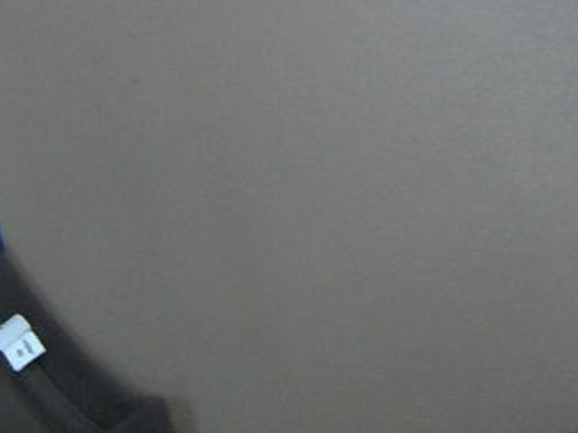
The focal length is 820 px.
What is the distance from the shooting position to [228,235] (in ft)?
0.996

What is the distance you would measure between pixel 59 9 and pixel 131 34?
0.126 feet

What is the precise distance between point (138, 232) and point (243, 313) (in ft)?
0.175

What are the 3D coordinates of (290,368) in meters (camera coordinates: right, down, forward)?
(0.001, 0.051, 0.283)

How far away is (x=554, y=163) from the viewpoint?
275mm

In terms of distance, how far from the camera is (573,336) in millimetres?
259

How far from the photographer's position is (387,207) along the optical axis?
0.289 meters

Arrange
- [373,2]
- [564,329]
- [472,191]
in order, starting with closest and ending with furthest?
[564,329]
[472,191]
[373,2]

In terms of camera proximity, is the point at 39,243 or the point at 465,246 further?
the point at 39,243

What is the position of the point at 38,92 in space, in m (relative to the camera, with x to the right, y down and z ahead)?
(-0.103, -0.052, 0.345)

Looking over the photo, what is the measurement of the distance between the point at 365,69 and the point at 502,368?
0.120m

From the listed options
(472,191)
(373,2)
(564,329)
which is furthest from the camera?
(373,2)

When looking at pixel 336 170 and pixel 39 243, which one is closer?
pixel 336 170

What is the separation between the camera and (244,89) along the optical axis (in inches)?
12.53

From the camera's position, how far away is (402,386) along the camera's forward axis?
0.271 meters

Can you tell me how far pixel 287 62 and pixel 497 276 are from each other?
0.116 m

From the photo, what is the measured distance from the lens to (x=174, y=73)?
32.9cm

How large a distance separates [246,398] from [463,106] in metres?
0.127

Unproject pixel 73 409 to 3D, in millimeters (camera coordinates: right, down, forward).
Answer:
(-75, 67, 301)

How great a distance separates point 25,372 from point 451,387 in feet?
0.506

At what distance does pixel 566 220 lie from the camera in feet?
0.882

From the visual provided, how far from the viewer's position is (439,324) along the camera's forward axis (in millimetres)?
272

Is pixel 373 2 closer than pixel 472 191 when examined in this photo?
No
